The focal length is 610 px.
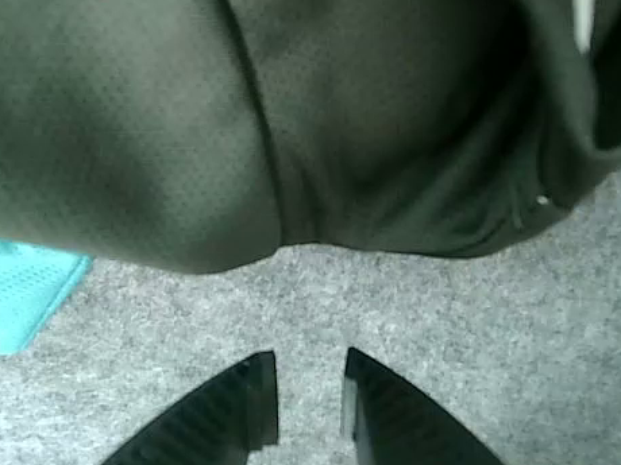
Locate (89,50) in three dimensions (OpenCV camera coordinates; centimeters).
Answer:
(-2.8, -2.3, 7.9)

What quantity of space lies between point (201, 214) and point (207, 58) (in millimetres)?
23

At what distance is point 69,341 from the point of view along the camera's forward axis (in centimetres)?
16.7

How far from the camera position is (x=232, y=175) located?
0.095m

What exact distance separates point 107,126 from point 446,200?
53 millimetres

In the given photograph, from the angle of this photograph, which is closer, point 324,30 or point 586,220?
point 324,30

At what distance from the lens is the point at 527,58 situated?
0.089m

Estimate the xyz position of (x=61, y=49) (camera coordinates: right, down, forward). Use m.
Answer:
(-0.031, -0.023, 0.078)

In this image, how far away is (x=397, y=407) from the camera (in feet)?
0.369

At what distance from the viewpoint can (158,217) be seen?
9.2cm

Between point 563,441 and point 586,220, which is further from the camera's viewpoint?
point 563,441

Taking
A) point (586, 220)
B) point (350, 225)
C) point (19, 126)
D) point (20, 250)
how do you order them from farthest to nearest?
1. point (586, 220)
2. point (20, 250)
3. point (350, 225)
4. point (19, 126)

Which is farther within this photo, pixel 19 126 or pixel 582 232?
pixel 582 232

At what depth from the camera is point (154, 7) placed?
7.9 cm

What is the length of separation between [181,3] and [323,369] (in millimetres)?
116

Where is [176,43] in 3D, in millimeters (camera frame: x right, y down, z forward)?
(-18, -25, 83)

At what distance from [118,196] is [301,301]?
84mm

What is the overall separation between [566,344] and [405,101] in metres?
0.109

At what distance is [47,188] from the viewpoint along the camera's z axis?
7.9 cm

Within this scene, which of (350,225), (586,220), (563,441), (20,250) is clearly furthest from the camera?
(563,441)

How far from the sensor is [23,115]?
77 mm

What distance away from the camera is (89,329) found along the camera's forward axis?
0.165 meters

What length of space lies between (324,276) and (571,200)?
8.5 centimetres
